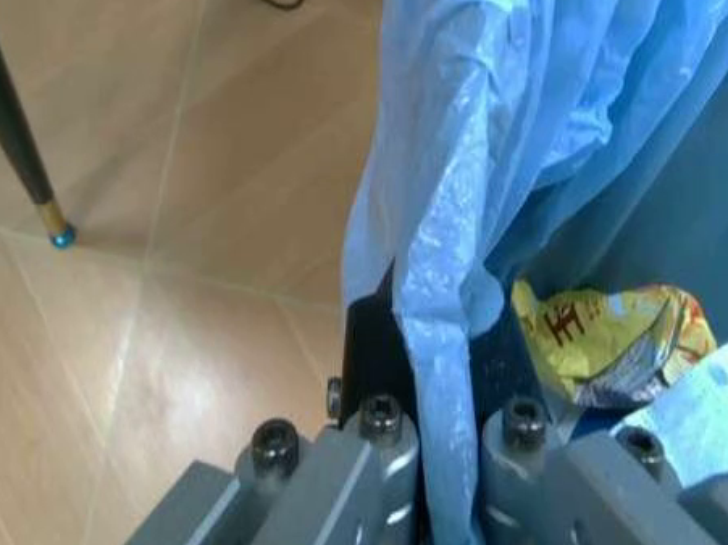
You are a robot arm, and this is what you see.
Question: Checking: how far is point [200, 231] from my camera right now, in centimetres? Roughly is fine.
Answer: 82

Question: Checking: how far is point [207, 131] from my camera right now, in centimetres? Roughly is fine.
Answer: 86

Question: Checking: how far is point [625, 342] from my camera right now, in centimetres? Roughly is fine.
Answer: 22

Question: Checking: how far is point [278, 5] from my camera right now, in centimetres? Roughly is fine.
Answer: 92

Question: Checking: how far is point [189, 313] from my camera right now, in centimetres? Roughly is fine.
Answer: 79

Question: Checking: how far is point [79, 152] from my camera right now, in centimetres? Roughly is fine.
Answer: 82

